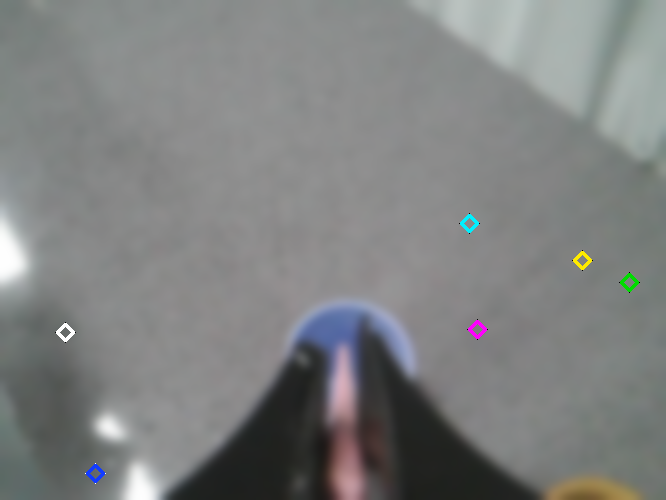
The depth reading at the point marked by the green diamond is 484 mm.
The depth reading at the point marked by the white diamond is 426 mm.
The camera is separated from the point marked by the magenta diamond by 447 mm.
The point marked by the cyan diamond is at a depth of 513 mm.
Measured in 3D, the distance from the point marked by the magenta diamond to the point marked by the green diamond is 160 mm.
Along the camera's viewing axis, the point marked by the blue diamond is 366 mm out.
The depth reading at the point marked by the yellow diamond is 494 mm.
